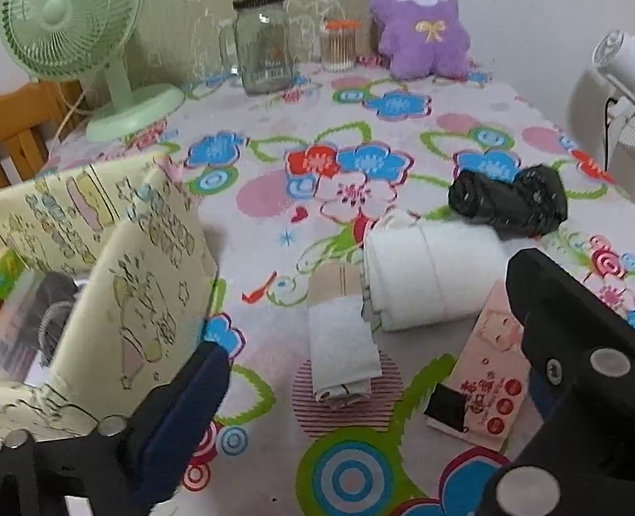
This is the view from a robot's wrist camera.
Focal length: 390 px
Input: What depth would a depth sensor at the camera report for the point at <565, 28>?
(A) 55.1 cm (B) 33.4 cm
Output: A
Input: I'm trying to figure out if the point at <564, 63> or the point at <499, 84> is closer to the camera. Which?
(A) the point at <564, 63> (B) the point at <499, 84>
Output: B
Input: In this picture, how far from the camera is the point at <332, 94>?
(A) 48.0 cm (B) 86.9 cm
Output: A
